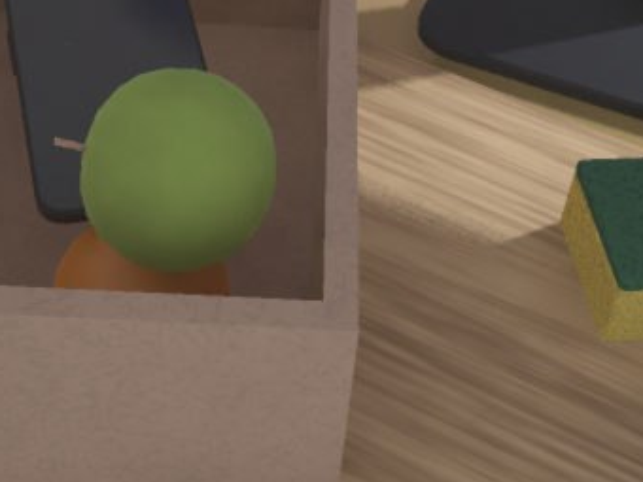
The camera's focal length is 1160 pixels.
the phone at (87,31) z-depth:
0.461 meters
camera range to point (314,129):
0.562 meters
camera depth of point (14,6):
0.463 meters
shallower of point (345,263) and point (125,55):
point (345,263)
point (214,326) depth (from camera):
0.333 meters
